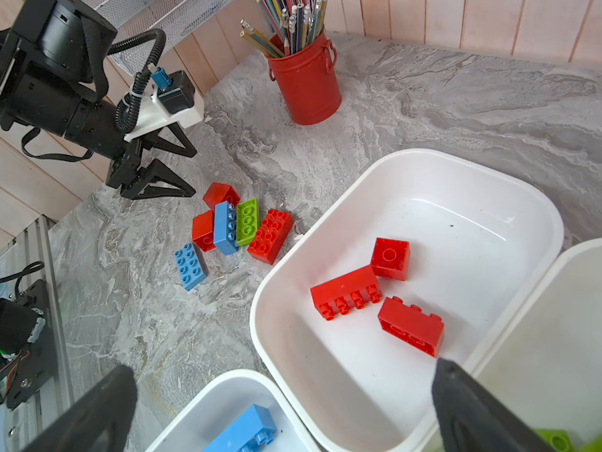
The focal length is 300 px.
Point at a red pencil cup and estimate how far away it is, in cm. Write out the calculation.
Position in the image: (302, 72)
Edges: (297, 52), (328, 117)
Apparent size = √((328 − 297)² + (117 − 52)²) = 72 px
True size ≈ 10.8 cm
Distance = focal length × true size / apparent size = 300 × 10.8 / 72 = 45.0 cm
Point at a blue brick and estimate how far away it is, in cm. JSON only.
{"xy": [238, 443], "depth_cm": 25.2}
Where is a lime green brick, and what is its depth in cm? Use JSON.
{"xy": [247, 210], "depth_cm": 43.5}
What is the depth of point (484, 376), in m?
0.20
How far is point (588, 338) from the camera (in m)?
0.23
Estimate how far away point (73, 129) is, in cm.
32.1
